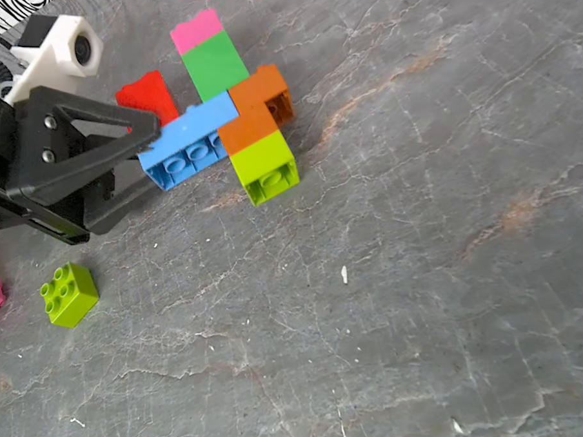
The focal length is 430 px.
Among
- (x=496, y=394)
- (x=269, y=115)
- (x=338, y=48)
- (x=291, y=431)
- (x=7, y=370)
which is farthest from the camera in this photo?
(x=7, y=370)

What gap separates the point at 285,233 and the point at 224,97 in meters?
0.084

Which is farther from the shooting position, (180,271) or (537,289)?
(180,271)

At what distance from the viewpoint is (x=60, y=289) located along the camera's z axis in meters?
0.298

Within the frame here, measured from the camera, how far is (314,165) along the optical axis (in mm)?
269

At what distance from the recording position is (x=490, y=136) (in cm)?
22.8

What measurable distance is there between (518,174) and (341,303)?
0.339 ft

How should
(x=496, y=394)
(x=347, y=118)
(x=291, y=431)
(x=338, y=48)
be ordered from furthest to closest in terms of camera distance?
(x=338, y=48)
(x=347, y=118)
(x=291, y=431)
(x=496, y=394)

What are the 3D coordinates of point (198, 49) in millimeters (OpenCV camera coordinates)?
(-60, -99, 269)

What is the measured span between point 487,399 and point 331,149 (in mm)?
147

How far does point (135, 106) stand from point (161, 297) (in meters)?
0.118

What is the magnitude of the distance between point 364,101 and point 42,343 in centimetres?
29.3

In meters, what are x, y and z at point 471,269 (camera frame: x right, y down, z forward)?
(0.083, 0.022, 0.210)

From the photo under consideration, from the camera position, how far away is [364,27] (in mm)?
287

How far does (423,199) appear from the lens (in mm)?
232

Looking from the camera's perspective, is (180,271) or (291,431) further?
(180,271)

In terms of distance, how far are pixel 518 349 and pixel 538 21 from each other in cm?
15.7

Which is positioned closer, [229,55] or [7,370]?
[229,55]

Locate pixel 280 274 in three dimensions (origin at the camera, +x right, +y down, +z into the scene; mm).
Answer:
(-8, 31, 253)

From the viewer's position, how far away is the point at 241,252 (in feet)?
0.887

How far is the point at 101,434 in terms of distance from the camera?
10.65 inches

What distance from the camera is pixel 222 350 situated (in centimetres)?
25.3

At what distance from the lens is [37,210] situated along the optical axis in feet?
0.801
